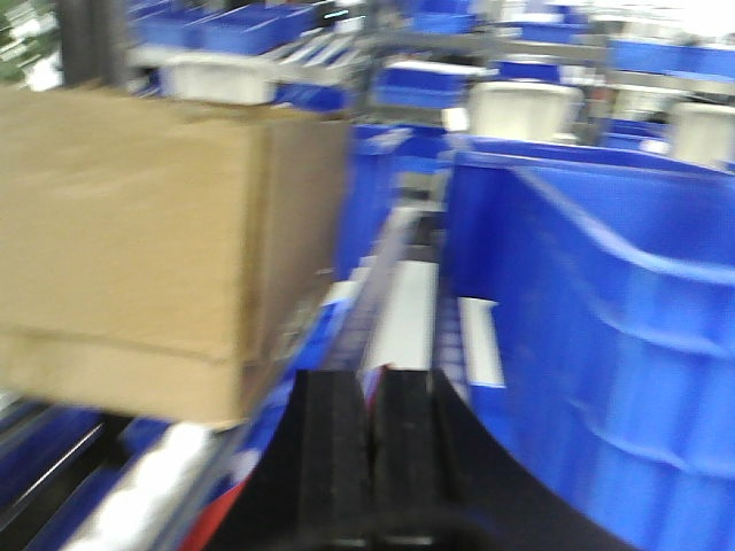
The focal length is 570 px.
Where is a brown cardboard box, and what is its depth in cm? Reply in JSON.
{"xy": [167, 226], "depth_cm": 32.4}
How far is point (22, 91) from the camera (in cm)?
31.5
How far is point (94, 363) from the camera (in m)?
0.355
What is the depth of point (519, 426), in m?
0.390
